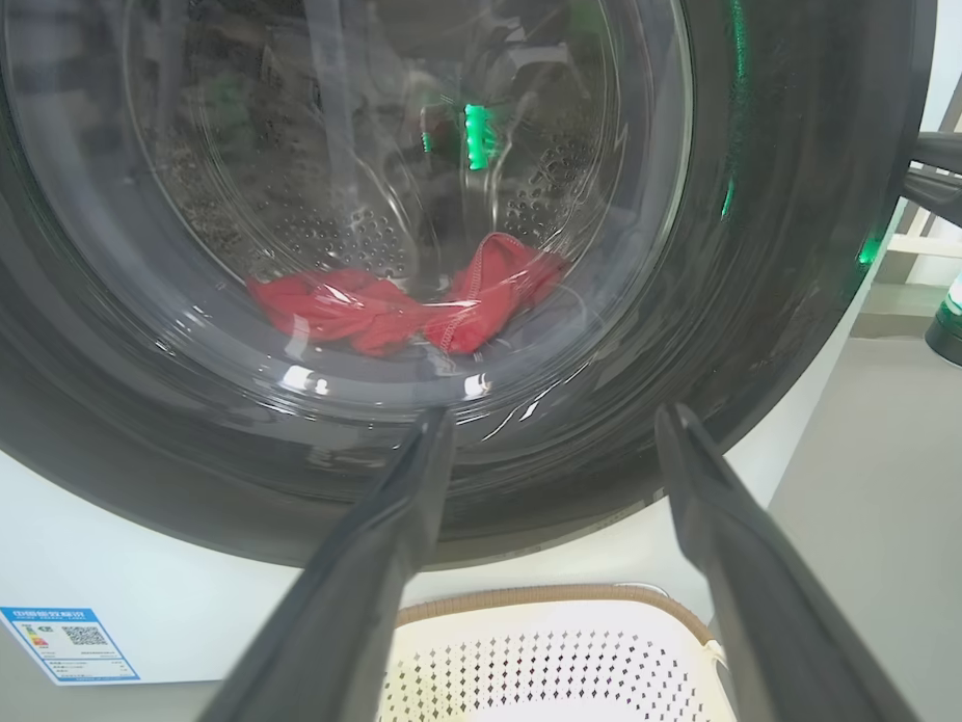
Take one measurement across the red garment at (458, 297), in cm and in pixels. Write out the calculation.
Physical size ~ 19.4 cm
Edge pixels: (281, 331), (560, 278)
Size in pixels = sqrt((560 - 281)**2 + (331 - 278)**2) = 284 px
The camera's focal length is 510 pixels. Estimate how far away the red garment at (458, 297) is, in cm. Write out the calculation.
Depth = focal length * physical size / size in pixels = 510 * 19.4 / 284 = 34.8 cm
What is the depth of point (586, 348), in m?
0.325
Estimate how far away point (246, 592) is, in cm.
38.1
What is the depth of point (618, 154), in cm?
29.0
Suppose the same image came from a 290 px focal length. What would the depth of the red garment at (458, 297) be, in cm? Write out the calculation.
Depth = focal length * physical size / size in pixels = 290 * 19.4 / 284 = 19.8 cm
